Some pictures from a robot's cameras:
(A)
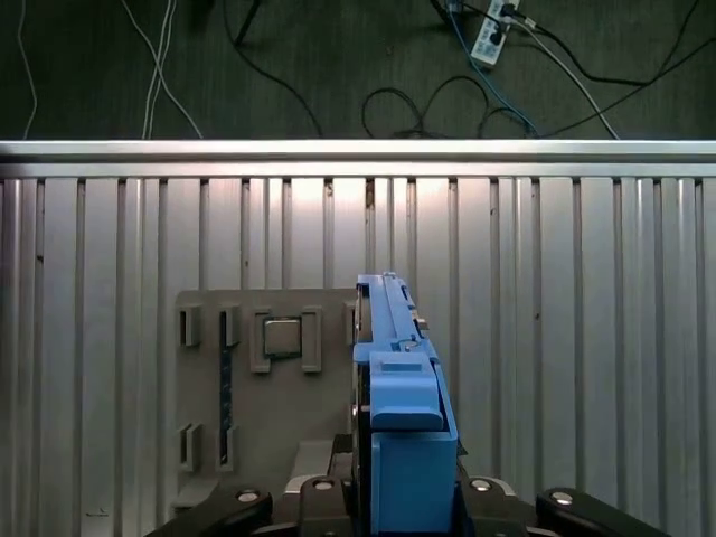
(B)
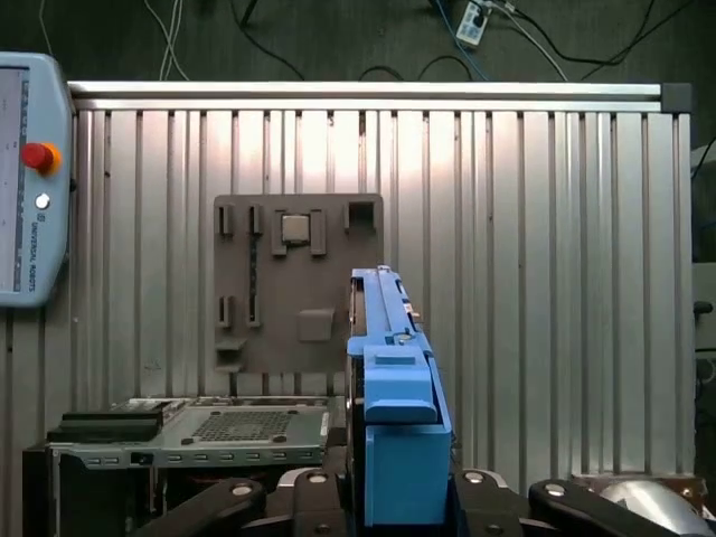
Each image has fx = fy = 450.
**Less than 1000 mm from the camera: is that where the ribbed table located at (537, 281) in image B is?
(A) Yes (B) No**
(A)

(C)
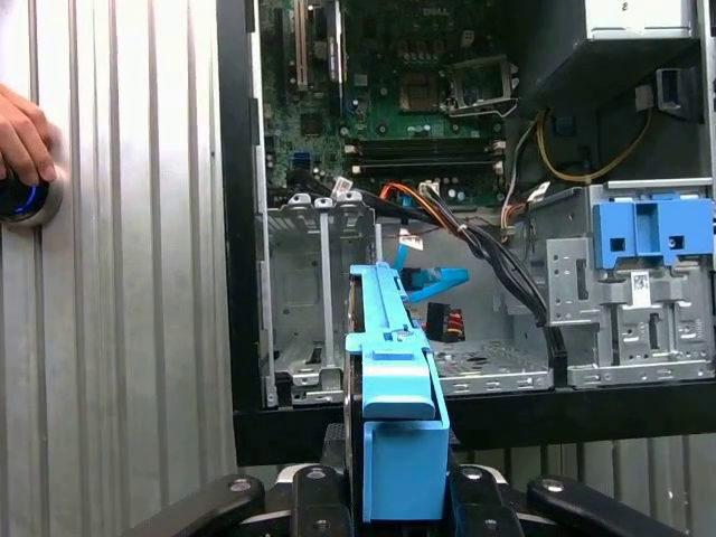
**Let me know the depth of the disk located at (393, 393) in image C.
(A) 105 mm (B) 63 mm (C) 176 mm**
(A)

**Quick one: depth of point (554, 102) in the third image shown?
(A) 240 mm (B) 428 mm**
(B)

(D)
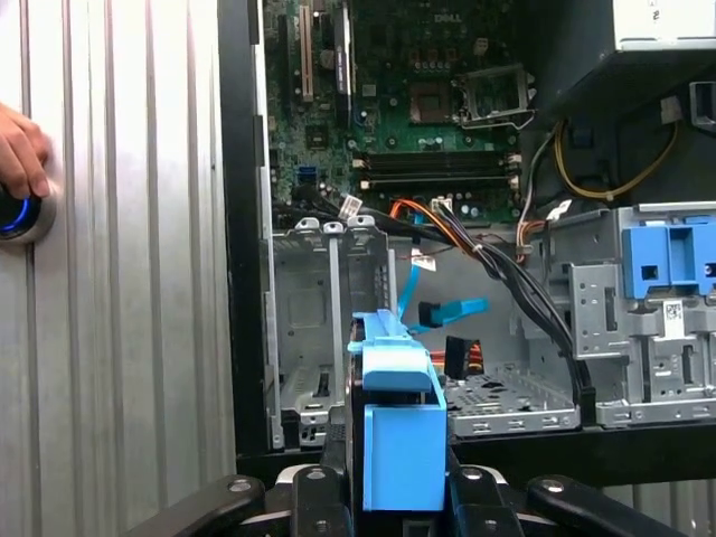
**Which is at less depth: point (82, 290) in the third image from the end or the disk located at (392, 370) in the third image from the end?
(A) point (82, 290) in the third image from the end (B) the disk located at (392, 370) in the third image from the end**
(B)

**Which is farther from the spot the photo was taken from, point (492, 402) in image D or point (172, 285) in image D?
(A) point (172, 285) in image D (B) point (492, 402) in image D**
(A)

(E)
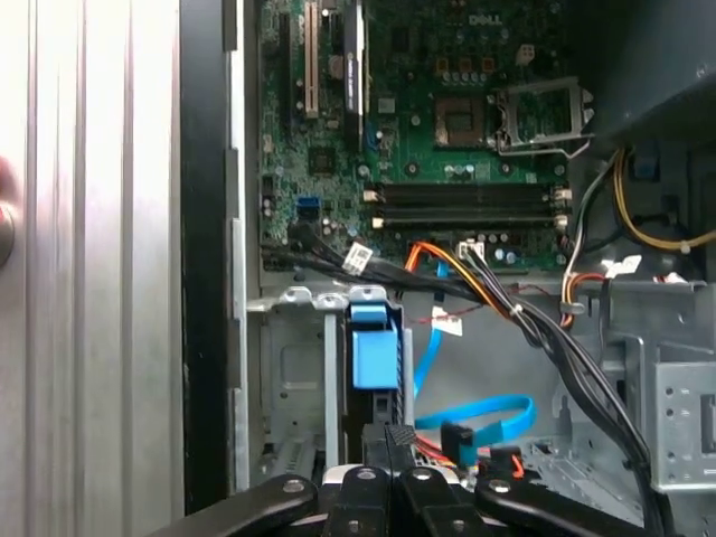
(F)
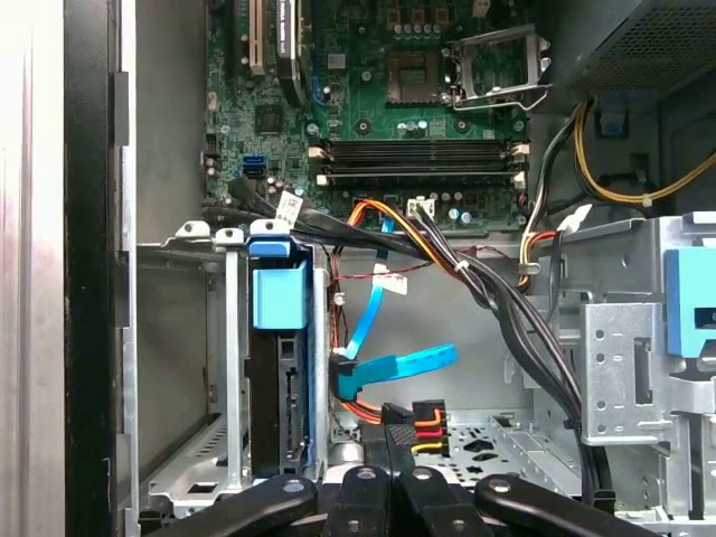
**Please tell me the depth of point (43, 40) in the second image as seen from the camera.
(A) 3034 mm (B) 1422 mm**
(B)

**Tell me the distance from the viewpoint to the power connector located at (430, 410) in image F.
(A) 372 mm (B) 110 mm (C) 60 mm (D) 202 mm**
(D)

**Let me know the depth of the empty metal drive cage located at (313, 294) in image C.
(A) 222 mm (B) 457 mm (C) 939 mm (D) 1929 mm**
(B)

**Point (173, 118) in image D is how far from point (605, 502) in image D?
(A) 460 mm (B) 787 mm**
(A)

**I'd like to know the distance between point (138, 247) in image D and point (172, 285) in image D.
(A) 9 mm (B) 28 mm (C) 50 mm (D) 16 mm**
(C)

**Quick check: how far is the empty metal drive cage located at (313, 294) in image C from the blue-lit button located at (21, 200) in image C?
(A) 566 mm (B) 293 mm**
(B)

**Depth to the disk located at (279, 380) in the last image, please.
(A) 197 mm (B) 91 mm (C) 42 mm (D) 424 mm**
(A)

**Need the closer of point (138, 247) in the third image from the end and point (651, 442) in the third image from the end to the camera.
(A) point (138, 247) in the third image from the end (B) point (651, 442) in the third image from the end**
(B)

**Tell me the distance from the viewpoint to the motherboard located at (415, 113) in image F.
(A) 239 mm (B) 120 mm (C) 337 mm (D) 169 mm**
(C)

